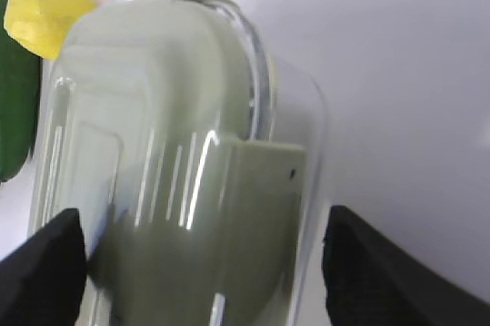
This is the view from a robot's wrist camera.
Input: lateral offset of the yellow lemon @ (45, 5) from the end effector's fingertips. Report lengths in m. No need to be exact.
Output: Left: 0.09 metres.
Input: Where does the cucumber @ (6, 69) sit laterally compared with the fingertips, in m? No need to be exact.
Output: Left: 0.14 metres.
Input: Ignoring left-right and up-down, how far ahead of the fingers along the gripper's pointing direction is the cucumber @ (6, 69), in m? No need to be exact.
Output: 0.23 metres.
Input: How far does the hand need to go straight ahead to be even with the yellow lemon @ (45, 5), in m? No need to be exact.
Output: 0.17 metres.
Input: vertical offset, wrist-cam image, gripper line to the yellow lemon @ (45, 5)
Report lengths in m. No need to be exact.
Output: Up: 0.04 metres.
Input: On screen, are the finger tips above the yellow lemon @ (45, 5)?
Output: No.
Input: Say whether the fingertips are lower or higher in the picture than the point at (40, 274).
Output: Higher.
